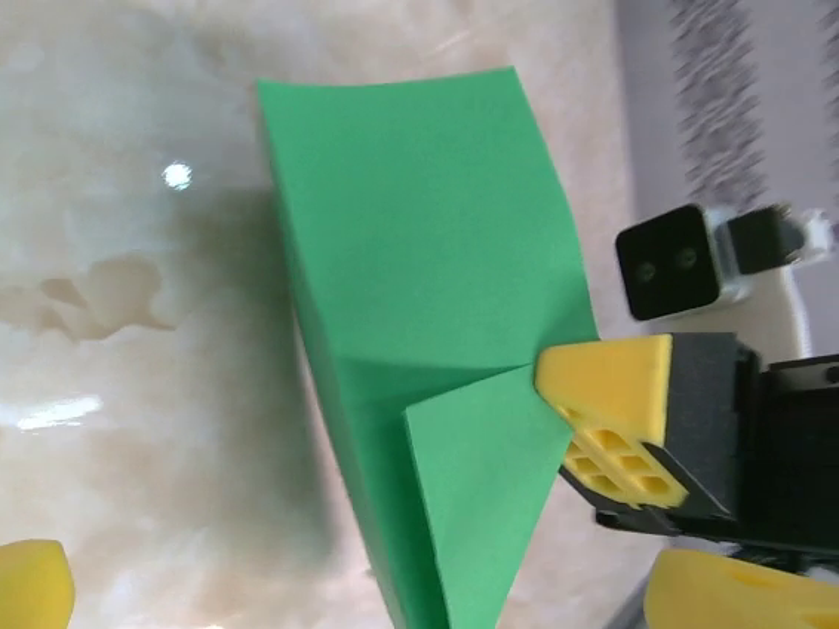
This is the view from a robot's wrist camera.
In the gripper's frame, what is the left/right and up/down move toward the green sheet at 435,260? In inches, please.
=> Right by 0.9 inches and up by 0.9 inches.
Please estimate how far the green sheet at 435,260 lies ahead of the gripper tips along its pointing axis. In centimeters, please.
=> Approx. 9.6 centimeters.
